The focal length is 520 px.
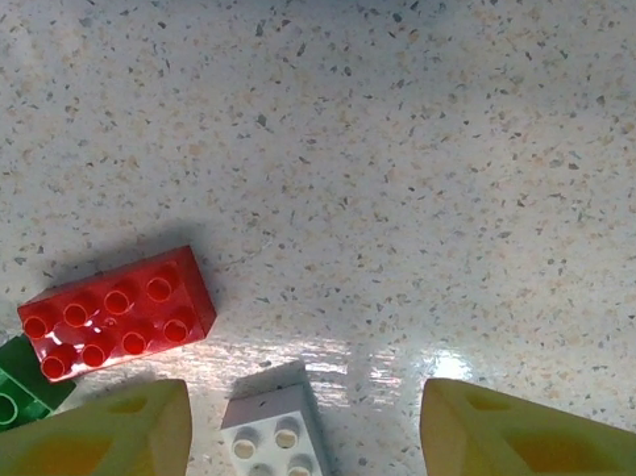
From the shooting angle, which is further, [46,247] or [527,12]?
[46,247]

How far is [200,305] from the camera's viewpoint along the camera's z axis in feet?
0.621

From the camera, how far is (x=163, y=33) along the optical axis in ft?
0.581

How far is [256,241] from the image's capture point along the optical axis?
19.5cm

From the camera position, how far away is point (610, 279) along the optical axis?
198mm

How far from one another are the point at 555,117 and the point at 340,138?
0.077m

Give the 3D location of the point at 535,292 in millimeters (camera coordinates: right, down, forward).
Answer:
(82, 21, 200)

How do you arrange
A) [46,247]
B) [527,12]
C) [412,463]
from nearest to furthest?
[527,12] → [46,247] → [412,463]

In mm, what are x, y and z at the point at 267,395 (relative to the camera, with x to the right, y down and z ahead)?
(-20, 62, 207)

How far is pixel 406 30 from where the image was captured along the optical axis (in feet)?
0.581

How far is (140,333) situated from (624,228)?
0.180m

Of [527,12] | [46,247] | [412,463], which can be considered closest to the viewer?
[527,12]

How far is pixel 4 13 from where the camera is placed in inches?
6.91

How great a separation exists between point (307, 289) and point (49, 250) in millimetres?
102

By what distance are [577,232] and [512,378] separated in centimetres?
6.2

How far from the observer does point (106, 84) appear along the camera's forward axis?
0.181 meters

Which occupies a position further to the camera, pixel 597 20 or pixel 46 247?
pixel 46 247

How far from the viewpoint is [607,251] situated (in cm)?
19.6

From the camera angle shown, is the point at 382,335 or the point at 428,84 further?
the point at 382,335

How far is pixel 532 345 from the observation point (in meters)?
0.205

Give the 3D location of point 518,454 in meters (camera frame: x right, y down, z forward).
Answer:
(0.025, 0.027, 0.067)

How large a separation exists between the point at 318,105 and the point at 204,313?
86 mm
